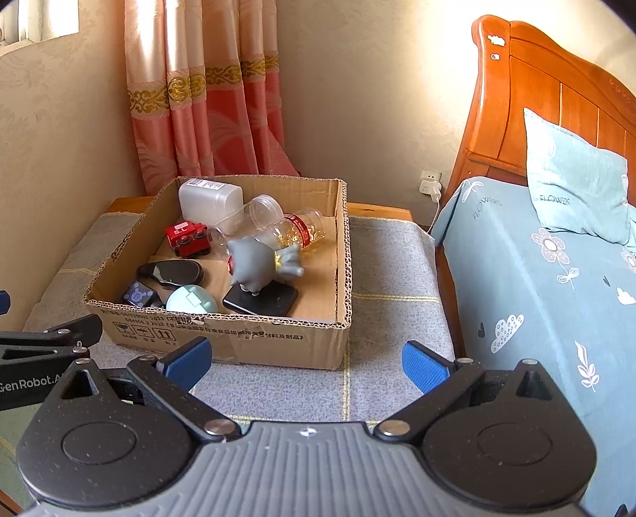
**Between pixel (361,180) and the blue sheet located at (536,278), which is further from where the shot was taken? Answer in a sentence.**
Out of the blue sheet located at (536,278) and pixel (361,180), the one further from the camera is pixel (361,180).

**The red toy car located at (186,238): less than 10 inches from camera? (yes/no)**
No.

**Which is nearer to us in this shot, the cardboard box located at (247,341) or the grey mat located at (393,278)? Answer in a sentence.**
Between the cardboard box located at (247,341) and the grey mat located at (393,278), the one closer to the camera is the cardboard box.

